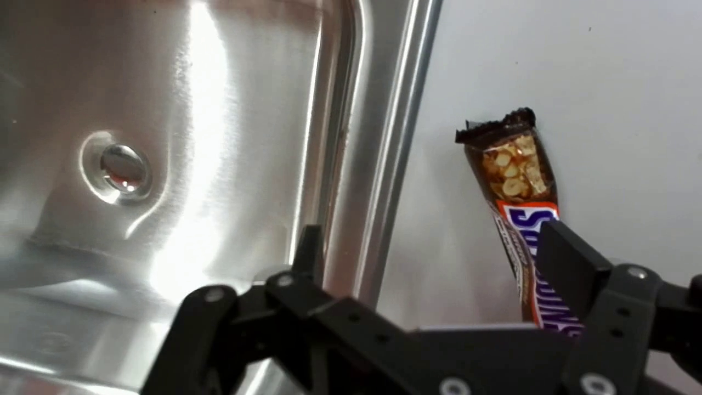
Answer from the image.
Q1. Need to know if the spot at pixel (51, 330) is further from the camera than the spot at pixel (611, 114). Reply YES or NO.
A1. YES

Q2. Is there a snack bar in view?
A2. Yes, a wrapped snack bar lies on the white surface.

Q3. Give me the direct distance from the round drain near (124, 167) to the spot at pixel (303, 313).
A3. Approximately 12.6in

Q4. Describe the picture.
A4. A black gripper is seen over a white surface with a wrapped Snickers bar on it, next to a shiny metal basin.

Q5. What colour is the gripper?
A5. Black

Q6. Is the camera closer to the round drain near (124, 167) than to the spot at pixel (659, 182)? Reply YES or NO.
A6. NO

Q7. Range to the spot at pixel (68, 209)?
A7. Approximately 14.7in

